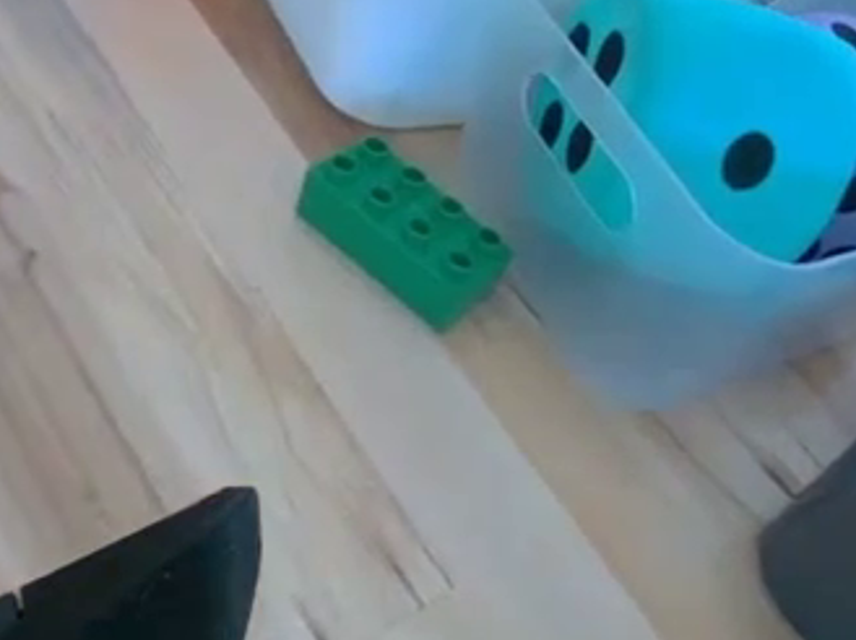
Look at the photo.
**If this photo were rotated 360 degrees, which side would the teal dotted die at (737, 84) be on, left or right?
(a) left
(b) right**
(b)

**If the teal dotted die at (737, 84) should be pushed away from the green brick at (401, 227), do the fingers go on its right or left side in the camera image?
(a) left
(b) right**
(a)

